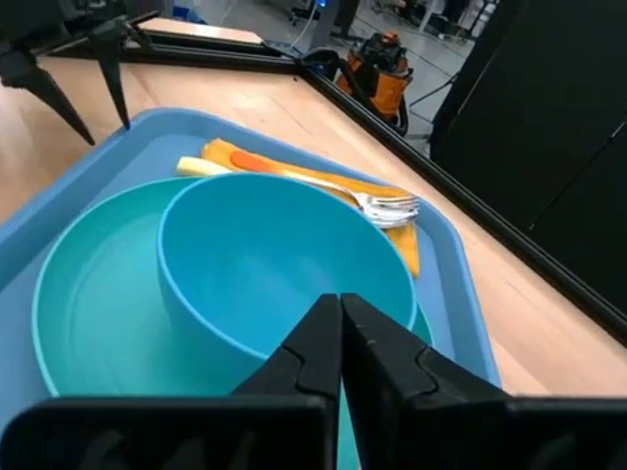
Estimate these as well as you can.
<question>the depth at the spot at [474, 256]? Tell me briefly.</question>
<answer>Roughly 47.2 centimeters from the viewpoint.</answer>
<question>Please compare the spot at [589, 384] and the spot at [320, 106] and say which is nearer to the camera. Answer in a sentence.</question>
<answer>The spot at [589, 384] is nearer.</answer>
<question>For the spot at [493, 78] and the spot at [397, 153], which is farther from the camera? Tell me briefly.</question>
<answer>Looks like the spot at [493, 78].</answer>
